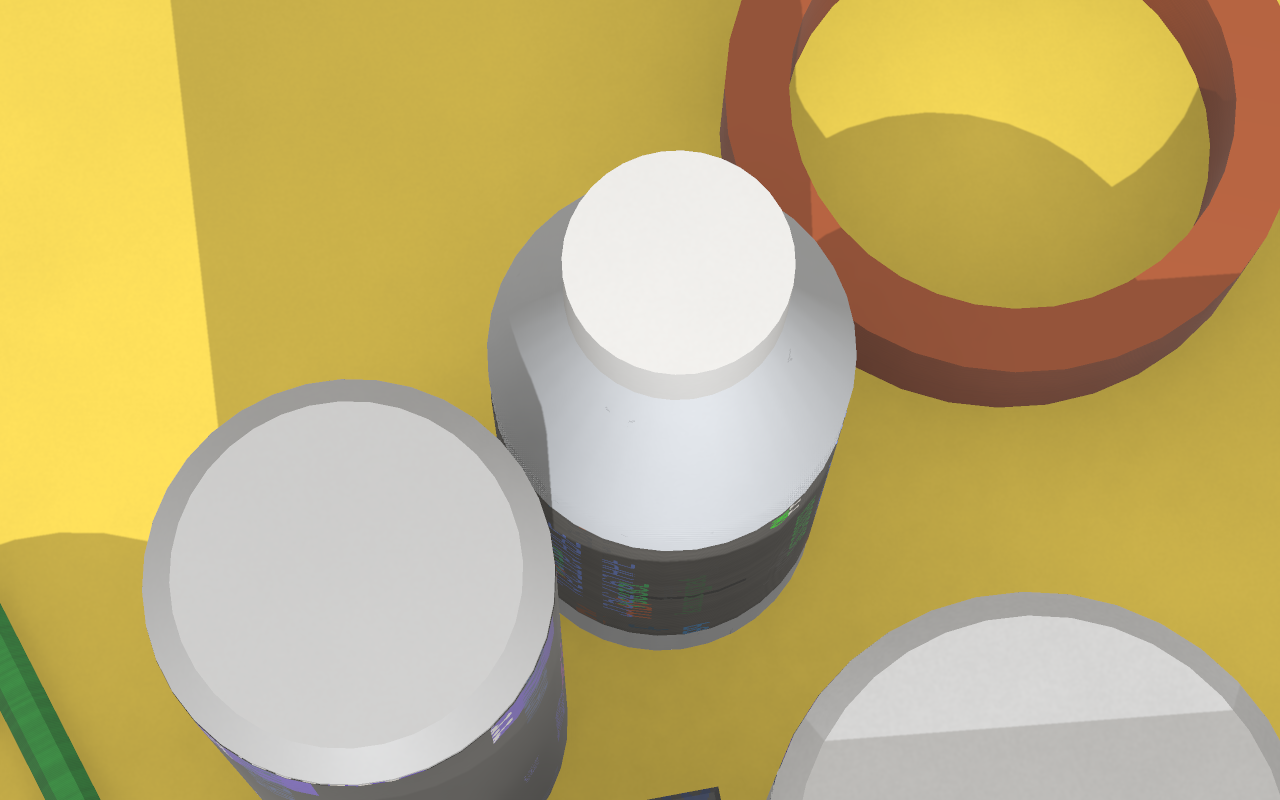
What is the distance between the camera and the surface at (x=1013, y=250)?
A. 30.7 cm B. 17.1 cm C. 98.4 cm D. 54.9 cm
D
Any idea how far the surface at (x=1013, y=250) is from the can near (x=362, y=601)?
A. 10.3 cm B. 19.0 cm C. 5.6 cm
B
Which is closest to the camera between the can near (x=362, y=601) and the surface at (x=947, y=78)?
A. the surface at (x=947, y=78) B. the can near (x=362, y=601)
B
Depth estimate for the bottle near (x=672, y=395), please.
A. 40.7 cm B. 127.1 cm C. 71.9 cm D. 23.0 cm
A
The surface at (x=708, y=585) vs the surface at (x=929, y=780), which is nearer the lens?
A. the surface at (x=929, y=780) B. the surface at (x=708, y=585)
A
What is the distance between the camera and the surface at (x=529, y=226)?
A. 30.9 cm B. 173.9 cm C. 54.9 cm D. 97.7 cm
C
